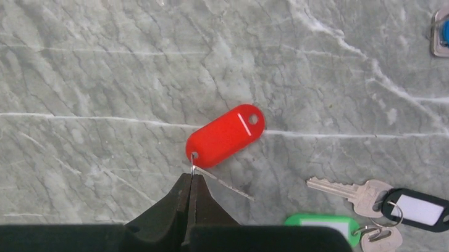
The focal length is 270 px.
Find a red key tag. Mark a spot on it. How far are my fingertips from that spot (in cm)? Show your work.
Where the fingertips would meet: at (191, 180), depth ≈ 14.9 cm
Red key tag: at (226, 135), depth ≈ 14.9 cm
Ahead = object depth - fingertip depth = 14.9 - 14.9 = 0.0 cm
Right of the fingertips ≈ 2.0 cm
Down from the fingertips ≈ -2.5 cm
Total distance = sqrt(ahead^2 + right^2 + down^2) = sqrt(0.0^2 + 2.0^2 + (-2.5)^2) = 3.2 cm
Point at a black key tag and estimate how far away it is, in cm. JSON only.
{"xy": [430, 212], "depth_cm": 16.3}
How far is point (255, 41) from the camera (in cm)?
14.2
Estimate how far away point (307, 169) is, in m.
0.164
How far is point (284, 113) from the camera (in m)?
0.154
